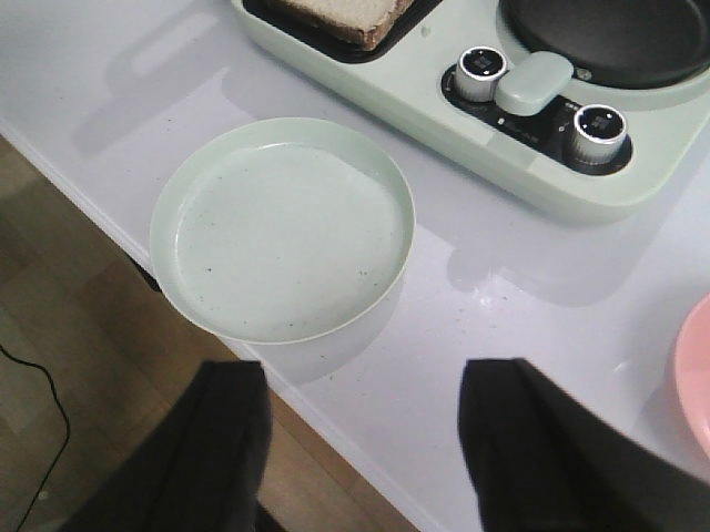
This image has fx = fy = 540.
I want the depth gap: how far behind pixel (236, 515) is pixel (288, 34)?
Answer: About 13.2 inches
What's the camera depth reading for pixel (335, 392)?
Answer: About 13.4 inches
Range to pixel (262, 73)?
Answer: About 19.0 inches
